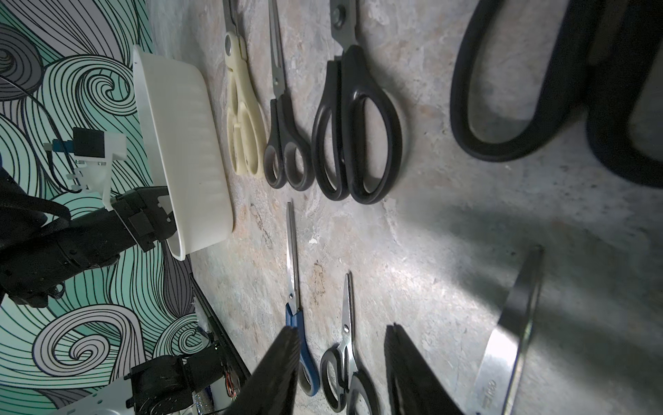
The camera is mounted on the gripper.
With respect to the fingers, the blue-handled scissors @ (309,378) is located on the left.
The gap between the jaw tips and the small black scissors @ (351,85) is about 107 mm.
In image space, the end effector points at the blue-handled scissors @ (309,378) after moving down.
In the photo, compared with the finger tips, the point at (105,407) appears lower.
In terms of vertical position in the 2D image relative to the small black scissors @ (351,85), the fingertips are further down.
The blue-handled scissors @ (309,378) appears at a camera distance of 213 mm.
